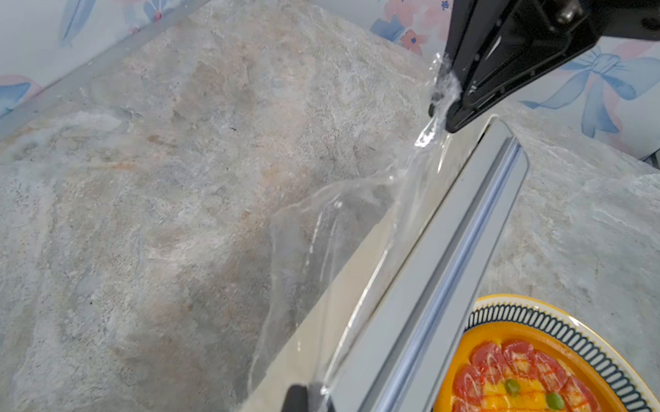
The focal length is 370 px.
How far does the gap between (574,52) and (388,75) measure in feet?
1.204

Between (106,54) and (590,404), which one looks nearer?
(590,404)

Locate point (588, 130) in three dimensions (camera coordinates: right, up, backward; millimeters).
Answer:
(422, 117, -626)

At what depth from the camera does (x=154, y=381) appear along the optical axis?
24.8 centimetres

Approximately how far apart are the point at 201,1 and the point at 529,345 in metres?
0.572

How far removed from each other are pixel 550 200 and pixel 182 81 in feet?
1.518

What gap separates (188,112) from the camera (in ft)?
1.280

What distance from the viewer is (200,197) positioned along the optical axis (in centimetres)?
33.6

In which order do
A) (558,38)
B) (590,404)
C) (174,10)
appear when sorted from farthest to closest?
(174,10), (590,404), (558,38)

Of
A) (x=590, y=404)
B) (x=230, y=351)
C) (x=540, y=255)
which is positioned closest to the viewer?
(x=230, y=351)

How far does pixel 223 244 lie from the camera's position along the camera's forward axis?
12.49 inches

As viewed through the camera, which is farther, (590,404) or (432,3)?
(432,3)

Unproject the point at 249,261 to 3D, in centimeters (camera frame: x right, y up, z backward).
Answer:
(-7.1, -4.5, -31.5)

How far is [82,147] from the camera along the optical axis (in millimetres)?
331

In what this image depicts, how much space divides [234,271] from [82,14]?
0.327m

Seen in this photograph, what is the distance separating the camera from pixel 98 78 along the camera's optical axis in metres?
0.384

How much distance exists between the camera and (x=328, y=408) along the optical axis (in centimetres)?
8.5

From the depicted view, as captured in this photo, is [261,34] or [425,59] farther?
[425,59]

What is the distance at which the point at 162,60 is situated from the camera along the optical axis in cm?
42.4

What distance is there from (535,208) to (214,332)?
38.3 cm

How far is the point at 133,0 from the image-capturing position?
0.444m

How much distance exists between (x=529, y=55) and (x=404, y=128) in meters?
0.286

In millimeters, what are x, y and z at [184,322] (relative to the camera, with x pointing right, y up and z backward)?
(-110, -82, -274)
